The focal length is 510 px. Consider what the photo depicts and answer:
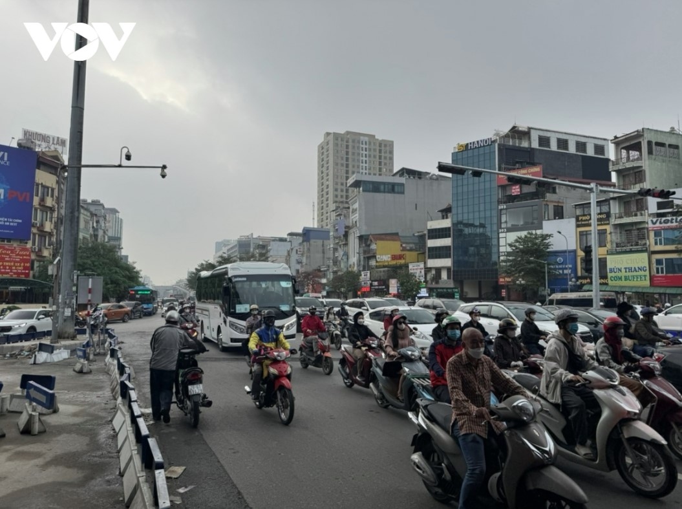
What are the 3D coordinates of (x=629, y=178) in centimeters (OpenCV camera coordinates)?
(2830, -742, 5034)

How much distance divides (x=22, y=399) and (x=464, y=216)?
65364mm

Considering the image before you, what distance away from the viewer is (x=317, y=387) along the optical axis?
10617 millimetres

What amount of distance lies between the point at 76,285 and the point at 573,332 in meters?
17.7

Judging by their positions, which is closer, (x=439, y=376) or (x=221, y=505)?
(x=221, y=505)

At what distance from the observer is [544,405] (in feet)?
18.1

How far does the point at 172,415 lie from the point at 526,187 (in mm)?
63620

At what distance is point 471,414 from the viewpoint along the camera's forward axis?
3887mm

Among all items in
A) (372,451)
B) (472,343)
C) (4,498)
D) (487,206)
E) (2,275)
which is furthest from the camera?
(487,206)

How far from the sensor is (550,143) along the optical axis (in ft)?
246

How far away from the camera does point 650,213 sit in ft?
149

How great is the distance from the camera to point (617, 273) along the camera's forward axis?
47.1 meters

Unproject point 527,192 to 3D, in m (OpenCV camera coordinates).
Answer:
(23.58, -7.83, 64.75)

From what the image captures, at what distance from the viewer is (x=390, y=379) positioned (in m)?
8.23

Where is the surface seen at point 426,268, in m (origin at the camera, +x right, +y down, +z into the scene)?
(12.34, 1.95, 73.62)

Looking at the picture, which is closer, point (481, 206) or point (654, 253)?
point (654, 253)

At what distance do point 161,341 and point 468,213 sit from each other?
65.1 meters

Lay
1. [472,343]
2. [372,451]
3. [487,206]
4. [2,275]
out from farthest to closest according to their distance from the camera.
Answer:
[487,206] > [2,275] > [372,451] > [472,343]

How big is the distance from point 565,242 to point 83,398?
176 feet

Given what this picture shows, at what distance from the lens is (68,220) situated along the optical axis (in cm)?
1739

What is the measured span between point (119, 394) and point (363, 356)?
14.3 ft

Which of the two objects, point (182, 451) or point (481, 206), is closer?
point (182, 451)

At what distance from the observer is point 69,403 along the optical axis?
29.3 feet
